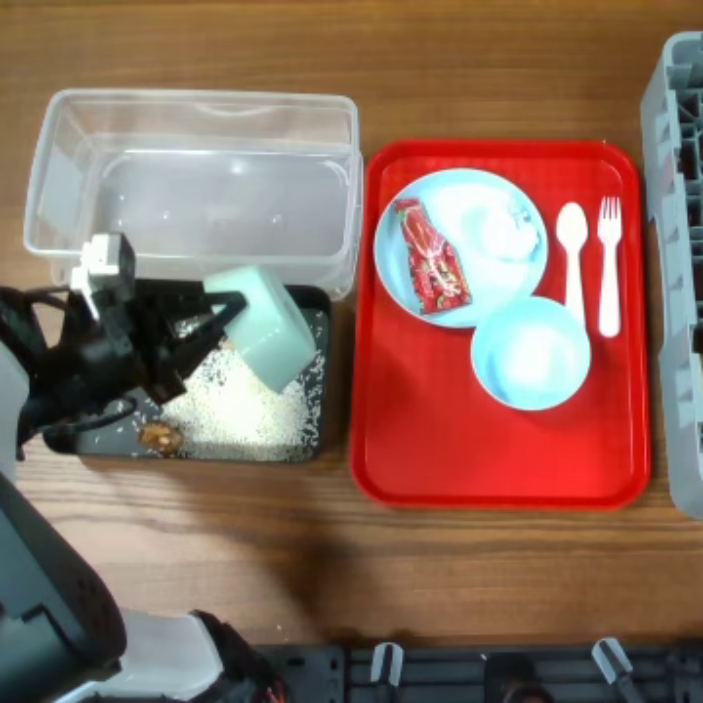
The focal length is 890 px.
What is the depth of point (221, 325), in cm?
71.7
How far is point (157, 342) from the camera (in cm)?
69.1
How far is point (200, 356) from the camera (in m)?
0.72
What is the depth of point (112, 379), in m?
0.69
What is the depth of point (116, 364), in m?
0.68
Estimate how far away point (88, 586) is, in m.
0.47
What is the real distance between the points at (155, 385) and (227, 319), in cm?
7.6
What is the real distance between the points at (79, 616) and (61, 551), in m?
0.04
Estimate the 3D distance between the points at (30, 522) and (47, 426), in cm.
26.2
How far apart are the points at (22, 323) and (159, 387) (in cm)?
11.2
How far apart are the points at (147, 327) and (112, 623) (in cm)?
28.3
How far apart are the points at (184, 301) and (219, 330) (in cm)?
3.6
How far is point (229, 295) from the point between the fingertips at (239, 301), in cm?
0.9
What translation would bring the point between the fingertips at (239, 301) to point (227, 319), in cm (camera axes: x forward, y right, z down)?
-1.3, -0.6, 1.5
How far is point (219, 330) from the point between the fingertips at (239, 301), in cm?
3.0
